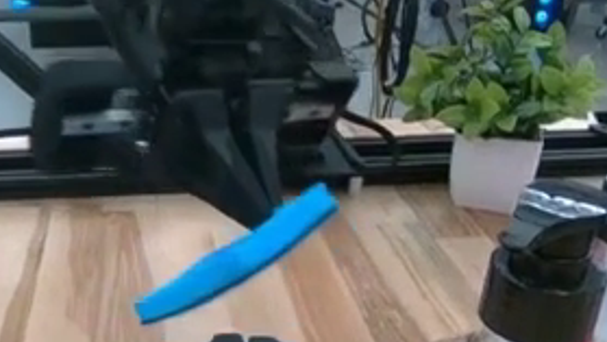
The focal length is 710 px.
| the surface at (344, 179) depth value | 0.660 m. |
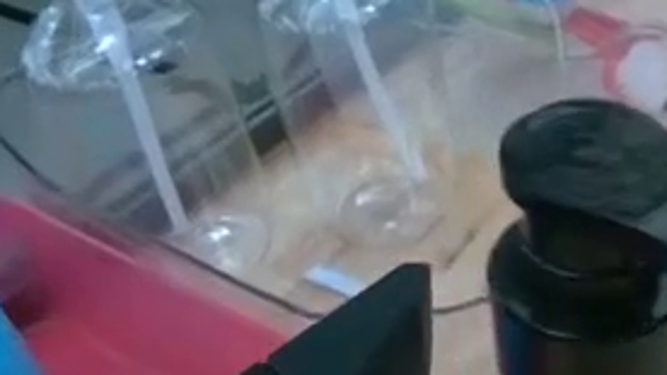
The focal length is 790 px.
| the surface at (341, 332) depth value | 0.084 m. |
